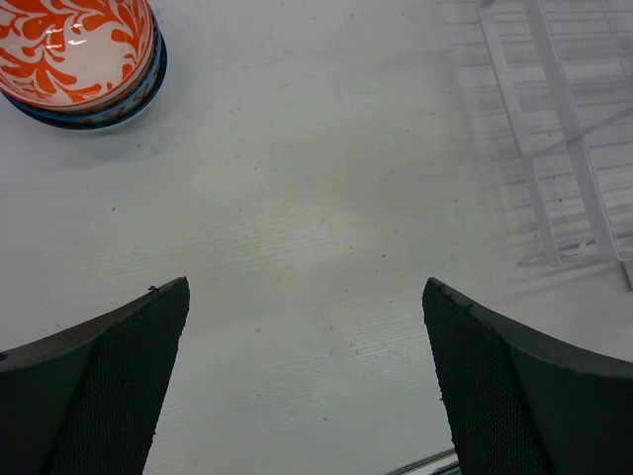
- Give me the direct distance from the point at column 241, row 354 to the point at column 522, row 379. Give it in centimeters.
= 28.5
- What is the distance between the camera and the point at column 241, row 354 in centimeters?
= 32.8
- How much distance lies between the point at column 557, row 27 and the point at column 238, row 234, point to point in centimeters?
= 46.8
- Say the depth of the point at column 238, row 234. Give it in centimeters.
= 34.3
- What's the camera's distance to the point at column 403, row 144 in centimeters?
= 39.5
- In this picture, how far from the camera is the point at column 398, row 325 in centimeters?
= 36.4
